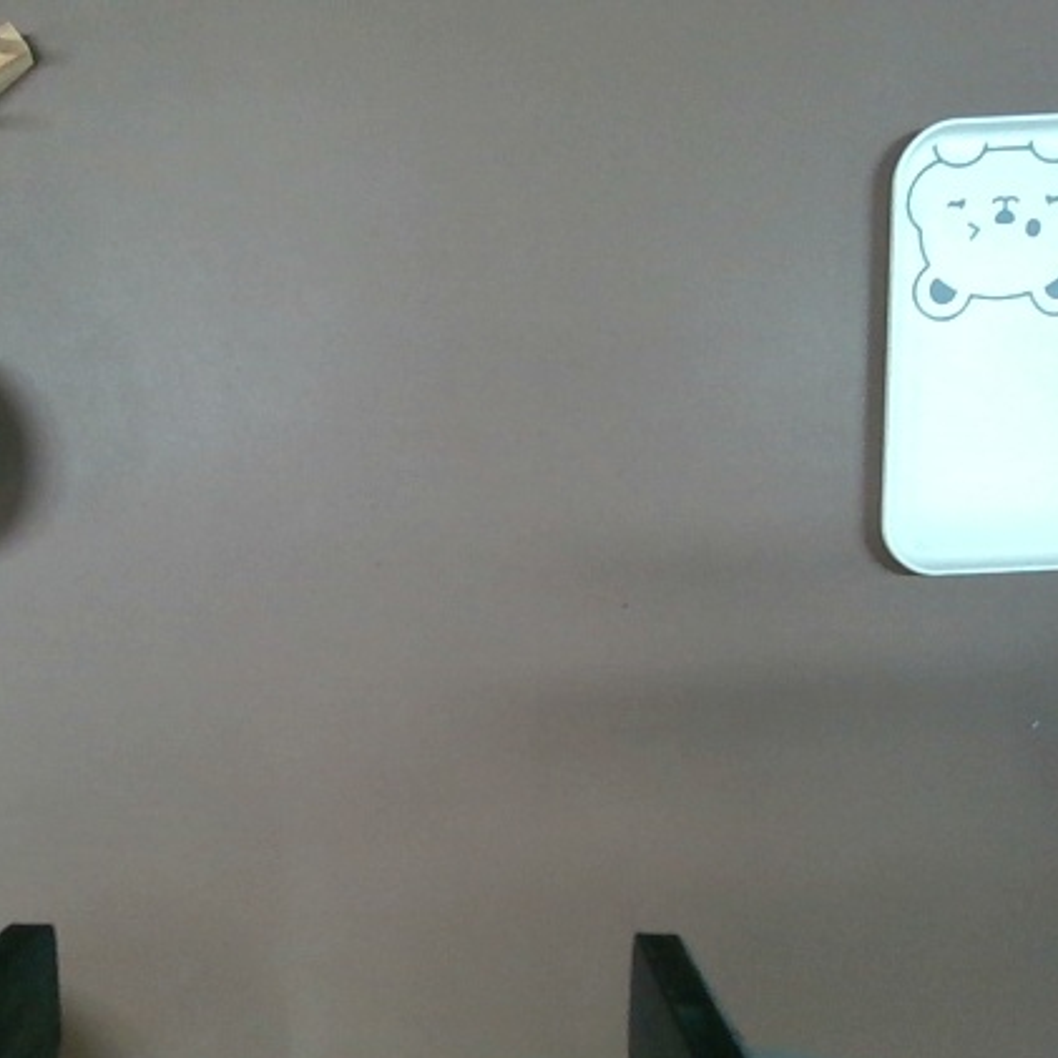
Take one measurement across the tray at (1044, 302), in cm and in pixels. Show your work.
Actual span ≈ 26.7 cm
Edges: (1042, 116), (1042, 569)
Apparent span = 569 - 116 = 453 px
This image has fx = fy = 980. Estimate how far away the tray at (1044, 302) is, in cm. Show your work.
Depth = focal length · actual span / apparent span = 980 · 26.7 / 453 = 57.8 cm
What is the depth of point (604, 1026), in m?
0.660
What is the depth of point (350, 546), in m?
0.613
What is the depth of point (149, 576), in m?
0.617
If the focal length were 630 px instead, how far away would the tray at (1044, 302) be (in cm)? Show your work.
Depth = focal length · actual span / apparent span = 630 · 26.7 / 453 = 37.1 cm
